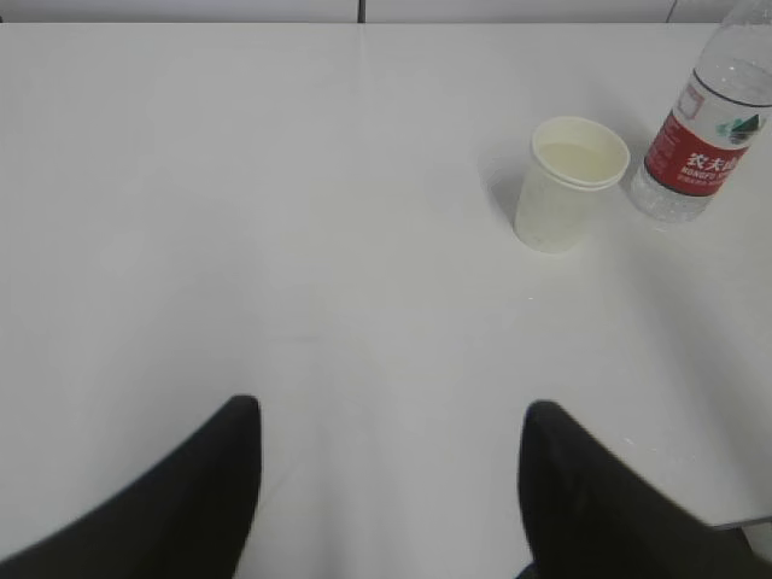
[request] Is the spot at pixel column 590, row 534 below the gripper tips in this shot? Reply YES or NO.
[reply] YES
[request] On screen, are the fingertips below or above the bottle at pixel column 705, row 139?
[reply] below
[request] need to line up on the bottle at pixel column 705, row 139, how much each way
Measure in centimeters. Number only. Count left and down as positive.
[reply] (-22.5, -0.6)
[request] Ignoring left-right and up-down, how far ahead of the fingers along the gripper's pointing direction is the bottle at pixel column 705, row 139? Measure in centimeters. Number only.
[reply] 33.6
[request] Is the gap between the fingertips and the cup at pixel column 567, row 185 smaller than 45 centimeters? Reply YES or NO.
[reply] YES
